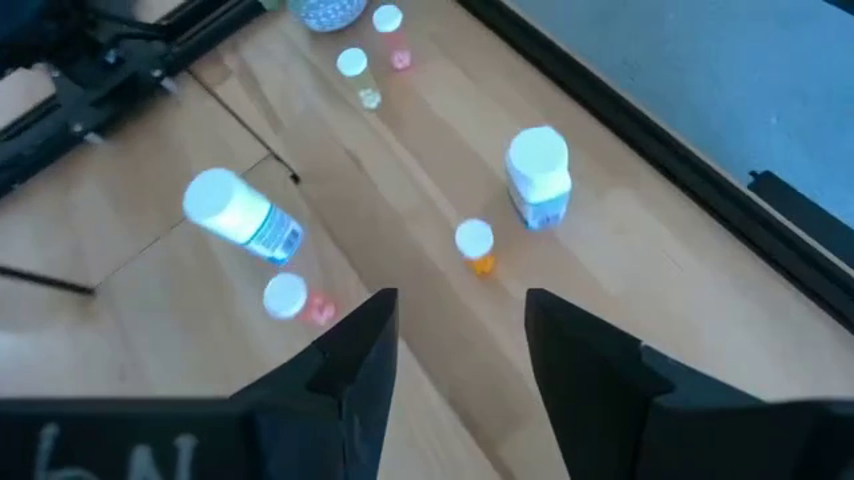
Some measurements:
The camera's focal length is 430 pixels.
<question>Would pushing the small white-capped bottle at 538,154 toward the small pink bottle at 398,44 send it rightward in this image?</question>
<answer>no</answer>
<question>If this photo were flipped upside down, would the white cap at 473,238 appear above the small white-capped bottle at 538,154?</question>
<answer>yes</answer>
<question>In a horizontally flipped copy of this image, which side of the small white-capped bottle at 538,154 would the small pink bottle at 398,44 be on, right or left?</question>
<answer>right</answer>
